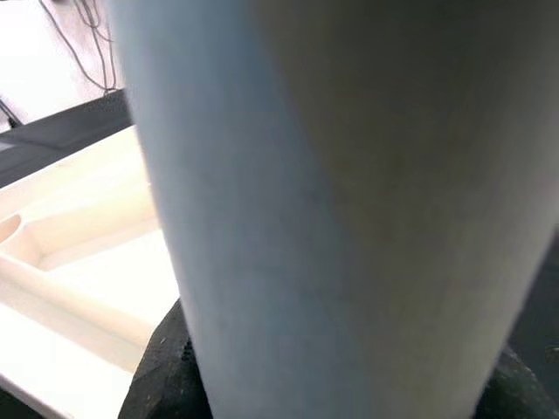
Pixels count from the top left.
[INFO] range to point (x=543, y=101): 4.4 centimetres
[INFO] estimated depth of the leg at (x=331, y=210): 4.7 centimetres
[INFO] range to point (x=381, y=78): 4.0 centimetres
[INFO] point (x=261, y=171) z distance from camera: 4.7 centimetres
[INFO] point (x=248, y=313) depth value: 5.7 centimetres
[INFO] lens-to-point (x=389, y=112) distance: 4.2 centimetres
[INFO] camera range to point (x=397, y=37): 3.9 centimetres
